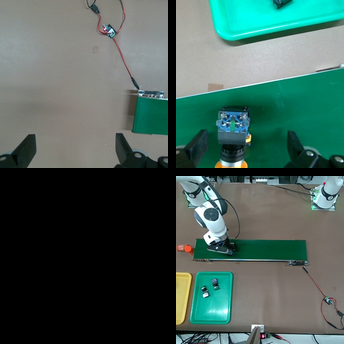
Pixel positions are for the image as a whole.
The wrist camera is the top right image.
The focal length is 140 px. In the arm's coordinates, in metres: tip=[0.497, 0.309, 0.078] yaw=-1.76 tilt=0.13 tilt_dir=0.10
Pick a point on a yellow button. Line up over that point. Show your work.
Yellow button: pixel (233, 131)
Spot straight below the gripper: (248, 133)
Offset right in the image: about -0.016 m
Offset up in the image: about 0.008 m
Image right, in the arm's axes = (cos(yaw), sin(yaw)) = (cos(-1.76), sin(-1.76)) = (-0.188, -0.982)
Image up, in the arm's axes = (-sin(yaw), cos(yaw)) = (0.982, -0.188)
Move = offset right * image right + offset up * image up = -0.016 * (-0.188, -0.982) + 0.008 * (0.982, -0.188) = (0.011, 0.014) m
Goal = tip + move = (0.497, 0.309) + (0.011, 0.014) = (0.508, 0.323) m
Length of the move = sqrt(0.011^2 + 0.014^2) = 0.018 m
Lined up before moving (within 0.02 m)? 0.018 < 0.02, so yes
